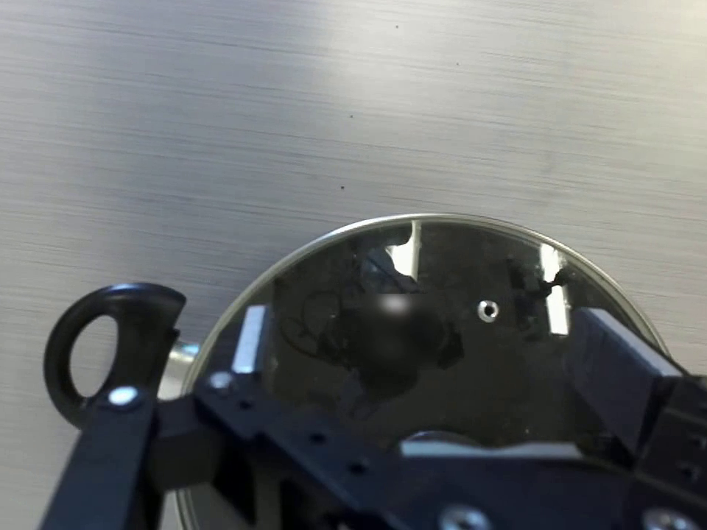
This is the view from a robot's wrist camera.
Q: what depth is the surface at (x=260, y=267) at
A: ~36.6 cm
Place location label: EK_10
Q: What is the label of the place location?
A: The place location's label is EK_10.
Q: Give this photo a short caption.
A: Gripper over a glass-lidded pot
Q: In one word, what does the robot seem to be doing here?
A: Grasping
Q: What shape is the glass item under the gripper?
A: It is round.
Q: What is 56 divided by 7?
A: 56 divided by 7 is 8.
